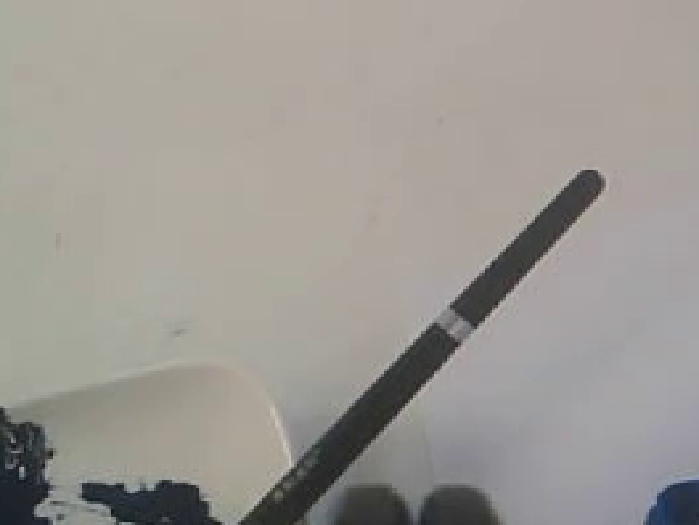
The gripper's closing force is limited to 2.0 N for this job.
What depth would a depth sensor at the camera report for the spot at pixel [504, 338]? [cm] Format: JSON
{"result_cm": 39.1}
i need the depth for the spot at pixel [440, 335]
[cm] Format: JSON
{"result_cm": 39.0}
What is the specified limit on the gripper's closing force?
2.0 N
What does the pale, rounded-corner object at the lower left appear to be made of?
Smooth plastic, apparently.
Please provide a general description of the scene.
A dark, slender, pen-like object with a light band lies diagonally across the view against a plain pale surface. At the lower left is a smooth, pale object with a rounded corner, with dark, irregular patches near it. Two dark, rounded shapes and a blue item are partly visible along the bottom edge.
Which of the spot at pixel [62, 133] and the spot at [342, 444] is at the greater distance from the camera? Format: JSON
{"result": "spot at pixel [62, 133]"}
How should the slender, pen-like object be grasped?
Gently, across its narrow shaft.
